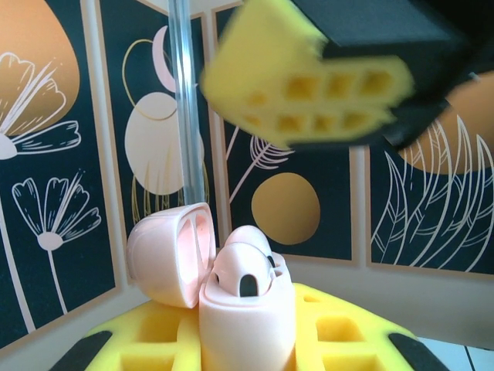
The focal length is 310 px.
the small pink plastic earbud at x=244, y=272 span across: 1.2 centimeters.
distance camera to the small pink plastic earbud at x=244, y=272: 6.0 centimeters.
